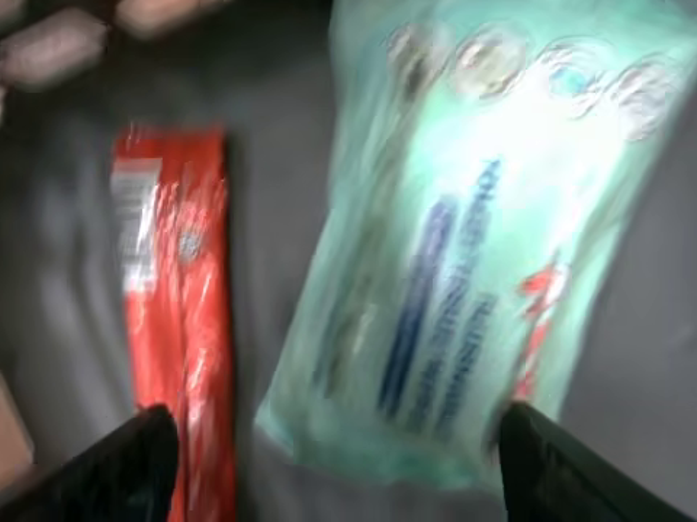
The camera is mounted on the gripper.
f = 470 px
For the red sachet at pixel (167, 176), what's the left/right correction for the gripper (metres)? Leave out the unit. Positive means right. -0.048
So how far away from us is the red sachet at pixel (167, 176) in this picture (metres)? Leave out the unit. 0.132
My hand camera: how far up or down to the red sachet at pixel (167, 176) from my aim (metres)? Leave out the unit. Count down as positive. -0.036
